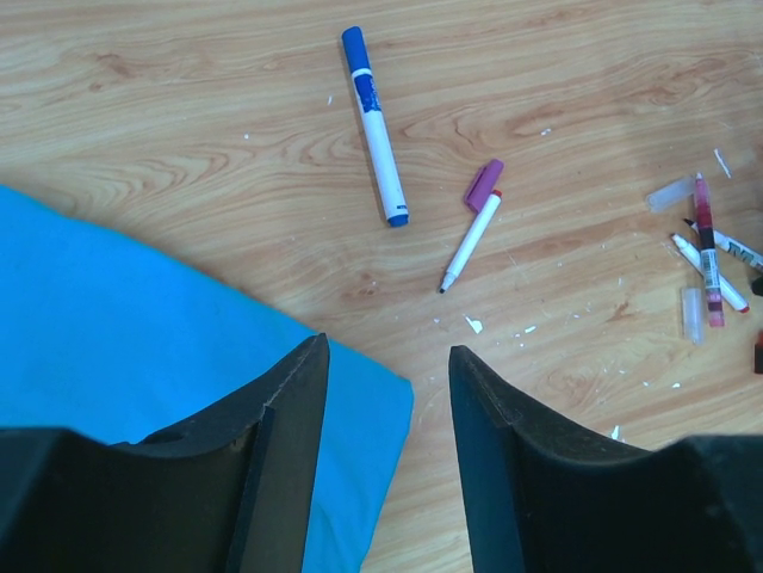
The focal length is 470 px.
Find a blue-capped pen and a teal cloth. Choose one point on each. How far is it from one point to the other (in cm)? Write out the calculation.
Blue-capped pen: at (390, 190), depth ≈ 31.9 cm
Teal cloth: at (123, 340), depth ≈ 26.8 cm
Offset across the image ≈ 18.3 cm
Depth offset = 31.9 − 26.8 = 5.1 cm
Straight-line distance = √(offset across the image² + depth offset²) = √(18.3² + 5.1²) = 19.0 cm
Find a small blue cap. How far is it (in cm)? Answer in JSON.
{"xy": [401, 220], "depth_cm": 32.1}
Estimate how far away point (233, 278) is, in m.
0.31
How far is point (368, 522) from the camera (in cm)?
27.9
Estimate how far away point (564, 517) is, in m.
0.05
